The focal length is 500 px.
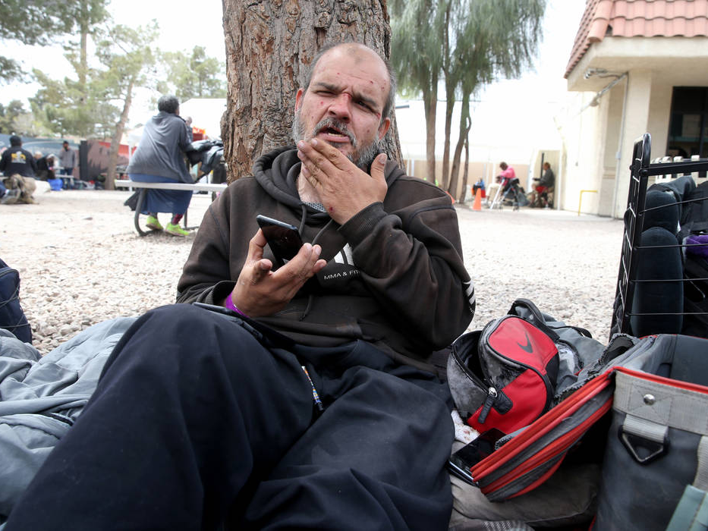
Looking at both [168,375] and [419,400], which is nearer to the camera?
[168,375]

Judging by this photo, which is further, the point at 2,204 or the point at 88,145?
the point at 88,145

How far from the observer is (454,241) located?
1.76 m

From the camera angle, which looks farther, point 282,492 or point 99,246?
point 99,246

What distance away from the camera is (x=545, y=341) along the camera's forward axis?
1.73m

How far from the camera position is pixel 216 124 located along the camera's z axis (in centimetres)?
1877

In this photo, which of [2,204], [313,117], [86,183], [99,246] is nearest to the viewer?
[313,117]

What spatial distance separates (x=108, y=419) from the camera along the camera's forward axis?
93cm

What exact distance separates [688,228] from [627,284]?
0.46 m

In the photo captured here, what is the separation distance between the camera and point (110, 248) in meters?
6.18

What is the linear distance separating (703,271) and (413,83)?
14489 mm

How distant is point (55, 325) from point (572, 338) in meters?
3.10

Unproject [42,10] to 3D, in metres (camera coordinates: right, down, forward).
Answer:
(-9.31, -7.62, 15.14)

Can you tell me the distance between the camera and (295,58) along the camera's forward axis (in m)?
2.61

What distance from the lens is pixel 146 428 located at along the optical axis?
938mm

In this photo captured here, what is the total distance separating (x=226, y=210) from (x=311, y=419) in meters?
0.89

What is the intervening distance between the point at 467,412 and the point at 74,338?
65.8 inches

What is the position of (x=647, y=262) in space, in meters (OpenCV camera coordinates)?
(1.15, -0.01, 1.96)

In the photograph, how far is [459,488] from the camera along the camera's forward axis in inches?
51.4

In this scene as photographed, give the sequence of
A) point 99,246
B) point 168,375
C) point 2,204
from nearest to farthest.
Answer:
1. point 168,375
2. point 99,246
3. point 2,204

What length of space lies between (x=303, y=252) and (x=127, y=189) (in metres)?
24.2

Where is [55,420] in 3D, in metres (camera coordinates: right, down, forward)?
(-0.79, 0.41, 1.35)

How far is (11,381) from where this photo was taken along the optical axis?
1546 mm
